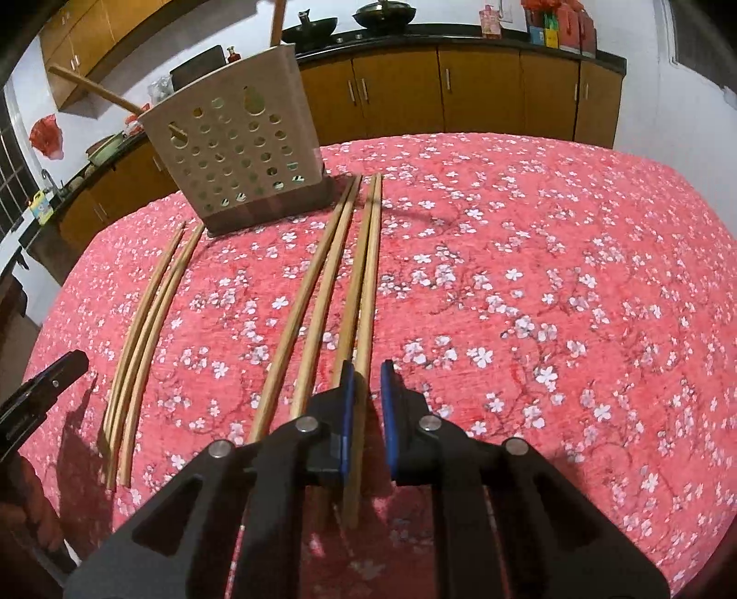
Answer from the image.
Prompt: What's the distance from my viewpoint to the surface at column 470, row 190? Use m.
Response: 0.22

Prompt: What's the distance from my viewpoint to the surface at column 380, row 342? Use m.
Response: 0.15

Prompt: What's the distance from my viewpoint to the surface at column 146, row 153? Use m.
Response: 1.06

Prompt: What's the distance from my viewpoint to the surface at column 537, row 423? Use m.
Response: 0.10

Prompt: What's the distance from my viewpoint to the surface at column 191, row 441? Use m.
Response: 0.12

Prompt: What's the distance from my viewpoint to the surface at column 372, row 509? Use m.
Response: 0.10

